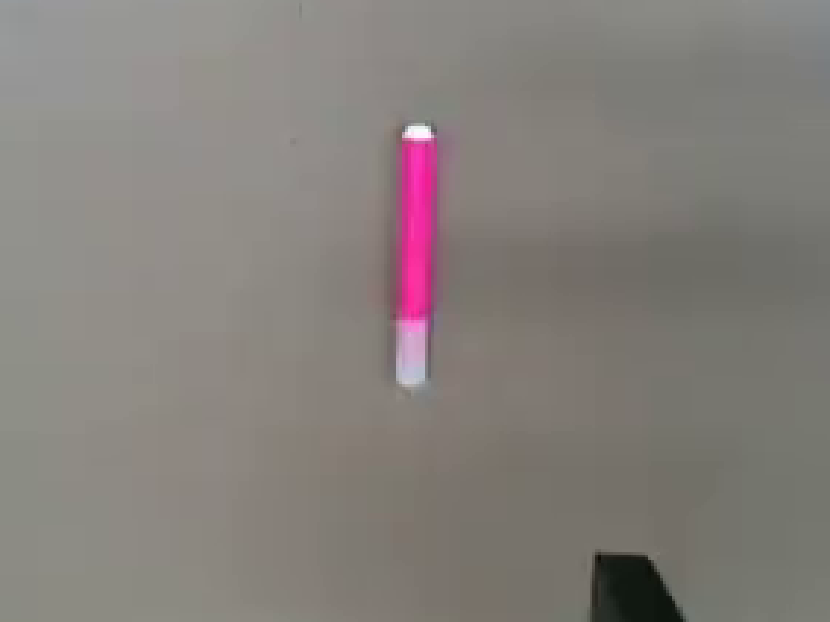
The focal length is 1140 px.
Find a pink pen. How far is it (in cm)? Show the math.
Position in the image: (415, 250)
Edge pixels: (410, 388), (419, 124)
Size in pixels = sqrt((419 - 410)**2 + (388 - 124)**2) = 264 px
Physical size ~ 13.5 cm
Depth = focal length * physical size / size in pixels = 1140 * 13.5 / 264 = 58.3 cm
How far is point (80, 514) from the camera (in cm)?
60.6
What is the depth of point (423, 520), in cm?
60.5
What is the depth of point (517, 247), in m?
0.58
